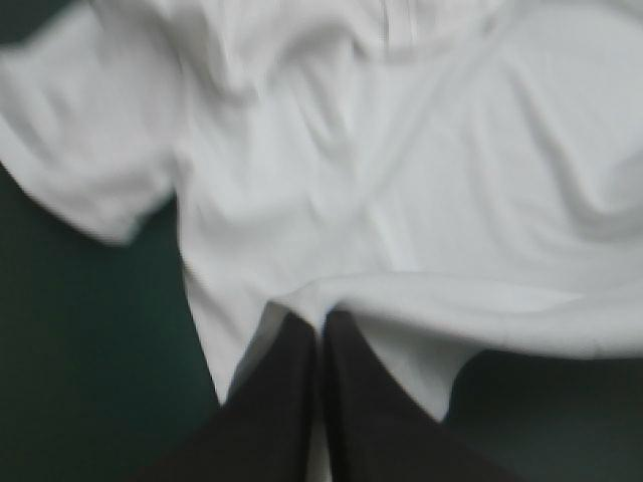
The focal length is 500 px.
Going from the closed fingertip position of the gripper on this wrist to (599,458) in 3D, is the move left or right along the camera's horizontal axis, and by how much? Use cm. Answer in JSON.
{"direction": "right", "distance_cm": 16.3}

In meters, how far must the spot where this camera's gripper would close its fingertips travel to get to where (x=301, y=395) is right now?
0.037

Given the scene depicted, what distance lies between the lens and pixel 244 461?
6.2 cm

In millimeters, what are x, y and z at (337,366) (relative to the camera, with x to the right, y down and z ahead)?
(4, 27, 90)

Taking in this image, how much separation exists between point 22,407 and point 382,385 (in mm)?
290

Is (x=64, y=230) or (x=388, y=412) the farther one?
(x=64, y=230)

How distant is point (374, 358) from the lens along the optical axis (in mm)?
93

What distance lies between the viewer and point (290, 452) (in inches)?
2.57

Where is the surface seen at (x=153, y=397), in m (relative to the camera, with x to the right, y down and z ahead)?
(-0.098, 0.108, 0.299)

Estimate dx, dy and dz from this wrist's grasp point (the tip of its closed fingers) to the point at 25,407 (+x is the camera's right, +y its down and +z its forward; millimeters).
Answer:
(-172, 80, 173)

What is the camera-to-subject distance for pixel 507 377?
1.021 ft

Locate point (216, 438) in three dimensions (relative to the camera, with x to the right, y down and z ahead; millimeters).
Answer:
(-14, 30, 68)

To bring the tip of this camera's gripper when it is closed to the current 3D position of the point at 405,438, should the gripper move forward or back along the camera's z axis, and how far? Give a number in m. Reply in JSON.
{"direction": "back", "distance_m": 0.052}

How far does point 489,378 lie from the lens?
1.019ft

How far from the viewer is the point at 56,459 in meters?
0.282

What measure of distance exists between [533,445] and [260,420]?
27.9 cm

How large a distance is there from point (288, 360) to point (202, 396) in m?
0.229

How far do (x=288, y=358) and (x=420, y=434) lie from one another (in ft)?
0.098

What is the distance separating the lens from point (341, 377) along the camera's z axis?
0.087 metres

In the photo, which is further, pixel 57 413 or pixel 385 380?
pixel 57 413

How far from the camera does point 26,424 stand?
0.949 ft

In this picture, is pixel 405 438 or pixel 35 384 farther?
pixel 35 384

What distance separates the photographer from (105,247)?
13.27 inches

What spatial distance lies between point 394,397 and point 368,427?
0.035ft
